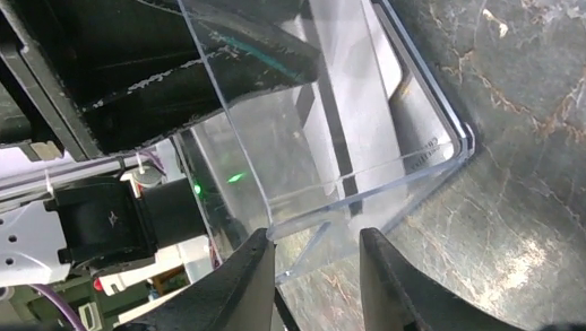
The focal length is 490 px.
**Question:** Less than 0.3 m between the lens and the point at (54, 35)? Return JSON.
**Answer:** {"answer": true}

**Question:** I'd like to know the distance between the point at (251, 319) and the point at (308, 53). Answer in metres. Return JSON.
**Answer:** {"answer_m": 0.108}

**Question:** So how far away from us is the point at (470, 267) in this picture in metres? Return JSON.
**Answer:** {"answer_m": 0.151}

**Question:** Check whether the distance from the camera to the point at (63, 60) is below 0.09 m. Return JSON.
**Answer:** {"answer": false}

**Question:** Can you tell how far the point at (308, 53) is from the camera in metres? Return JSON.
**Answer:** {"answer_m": 0.175}

